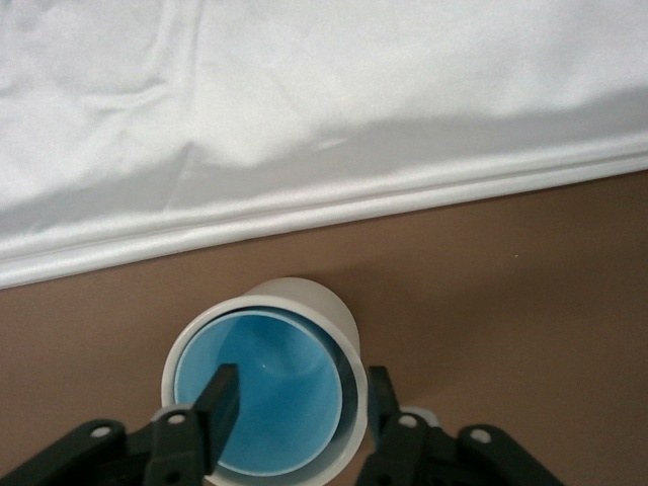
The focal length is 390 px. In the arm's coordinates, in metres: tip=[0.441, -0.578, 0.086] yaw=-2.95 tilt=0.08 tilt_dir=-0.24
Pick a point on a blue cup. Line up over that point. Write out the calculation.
Blue cup: at (285, 356)
Spot straight below the gripper: (319, 341)
Error right in the image ≈ -0.022 m
Error up in the image ≈ -0.011 m
Image right, in the arm's axes = (cos(yaw), sin(yaw)) = (cos(-2.95), sin(-2.95)) = (-0.982, -0.190)
Image up, in the arm's axes = (-sin(yaw), cos(yaw)) = (0.190, -0.982)
Move = error right × image right + error up × image up = -0.022 × (-0.982, -0.190) + (-0.011) × (0.190, -0.982) = (0.020, 0.015) m
Goal = tip + move = (0.441, -0.578) + (0.020, 0.015) = (0.461, -0.563) m
Length of the move = √(0.020² + 0.015²) = 0.025 m
Lined up to begin with (within 0.02 m)? 0.025 ≥ 0.02, so no
